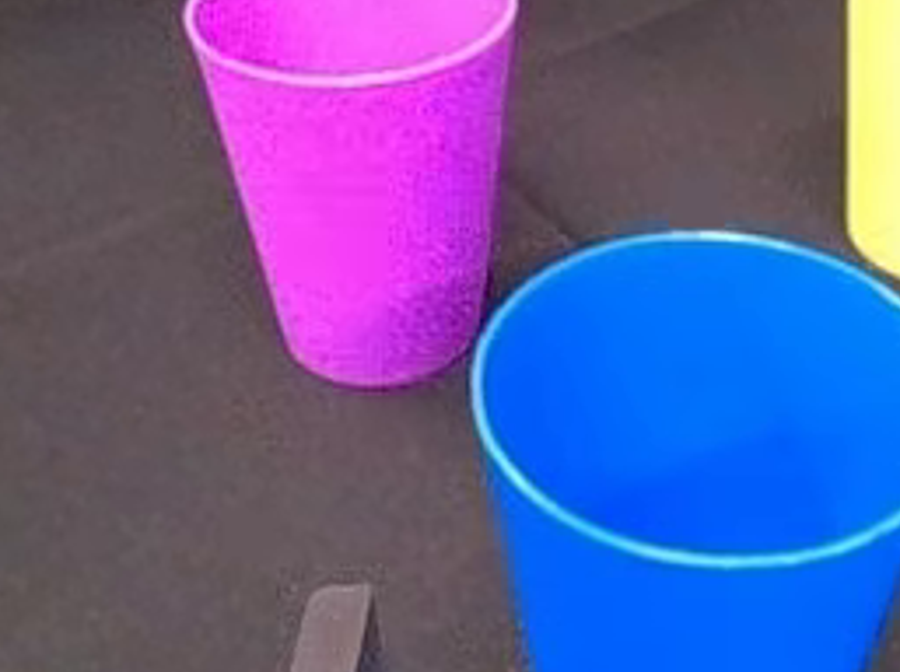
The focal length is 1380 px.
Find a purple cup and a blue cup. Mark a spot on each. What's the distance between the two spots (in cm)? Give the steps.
Purple cup: at (358, 155), depth ~ 25.2 cm
Blue cup: at (716, 484), depth ~ 23.0 cm
Offset across the image ~ 8.4 cm
Depth offset = 25.2 - 23.0 = 2.2 cm
Total distance = sqrt(offset across the image**2 + depth offset**2) = sqrt(8.4**2 + 2.2**2) = 8.7 cm
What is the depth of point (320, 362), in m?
0.295
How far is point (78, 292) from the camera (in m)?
0.321
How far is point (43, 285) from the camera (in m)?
0.323
